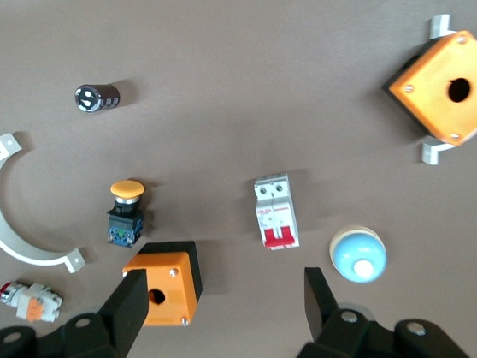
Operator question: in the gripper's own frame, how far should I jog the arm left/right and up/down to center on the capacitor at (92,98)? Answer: left 15.5 cm / up 10.3 cm
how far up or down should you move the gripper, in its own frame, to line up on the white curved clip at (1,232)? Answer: down 7.7 cm
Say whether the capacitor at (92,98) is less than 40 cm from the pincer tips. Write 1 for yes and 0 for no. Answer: 1
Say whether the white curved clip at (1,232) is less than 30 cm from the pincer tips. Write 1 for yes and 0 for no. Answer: 0
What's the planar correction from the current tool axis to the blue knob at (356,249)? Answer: right 13.6 cm / down 6.6 cm
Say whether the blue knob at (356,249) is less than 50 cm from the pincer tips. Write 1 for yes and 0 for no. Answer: 1
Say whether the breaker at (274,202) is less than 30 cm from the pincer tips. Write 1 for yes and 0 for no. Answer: 1
